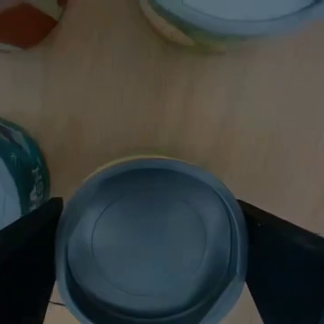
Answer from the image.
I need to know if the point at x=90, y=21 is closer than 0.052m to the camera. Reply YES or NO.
NO
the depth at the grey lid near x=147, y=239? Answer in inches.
That's 4.0in.
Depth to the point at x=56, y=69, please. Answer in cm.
Its depth is about 12.6cm.
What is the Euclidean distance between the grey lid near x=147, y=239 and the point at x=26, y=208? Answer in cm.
Estimated: 5.1cm.
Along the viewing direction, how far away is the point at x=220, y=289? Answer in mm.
The camera is 101mm from the point at x=220, y=289.
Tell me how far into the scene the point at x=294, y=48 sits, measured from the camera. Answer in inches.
Close to 6.5in.
